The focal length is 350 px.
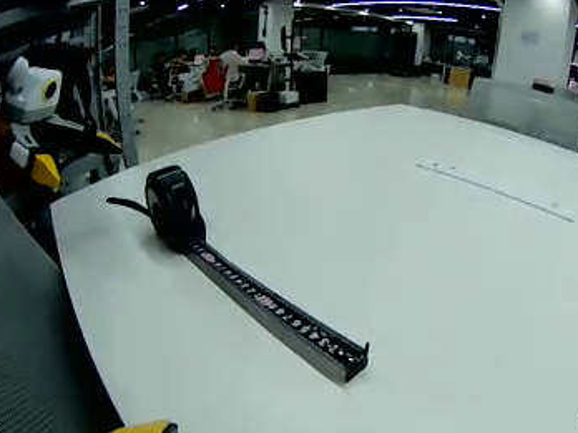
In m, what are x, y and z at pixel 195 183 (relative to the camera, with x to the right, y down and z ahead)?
(-0.162, -0.058, 0.585)

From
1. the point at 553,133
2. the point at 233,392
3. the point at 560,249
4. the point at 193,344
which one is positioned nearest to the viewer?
the point at 233,392

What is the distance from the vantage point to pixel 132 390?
228 millimetres

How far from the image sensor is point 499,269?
1.057 feet

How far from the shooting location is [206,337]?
0.901ft

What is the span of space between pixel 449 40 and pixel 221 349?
6.937 metres

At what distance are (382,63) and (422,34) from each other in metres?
1.000

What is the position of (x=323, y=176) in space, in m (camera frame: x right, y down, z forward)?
(0.054, -0.065, 0.572)

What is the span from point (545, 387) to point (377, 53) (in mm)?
6828

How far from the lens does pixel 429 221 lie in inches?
16.57

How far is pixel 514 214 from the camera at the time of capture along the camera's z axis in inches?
16.97

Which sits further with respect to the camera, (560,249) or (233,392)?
(560,249)

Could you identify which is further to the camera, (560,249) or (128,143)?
(128,143)

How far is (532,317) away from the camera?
0.830 feet

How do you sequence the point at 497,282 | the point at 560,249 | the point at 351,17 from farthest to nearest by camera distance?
the point at 351,17, the point at 560,249, the point at 497,282

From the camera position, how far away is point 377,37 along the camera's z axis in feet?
19.593

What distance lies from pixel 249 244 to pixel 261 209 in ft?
0.290

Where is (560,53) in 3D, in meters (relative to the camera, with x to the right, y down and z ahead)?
(4.171, -2.953, 4.075)

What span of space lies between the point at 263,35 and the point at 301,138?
18.747 feet

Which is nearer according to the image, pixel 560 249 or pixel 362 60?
pixel 560 249

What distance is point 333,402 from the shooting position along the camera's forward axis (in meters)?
0.210

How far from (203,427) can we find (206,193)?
38.7cm

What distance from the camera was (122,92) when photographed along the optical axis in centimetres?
103.6
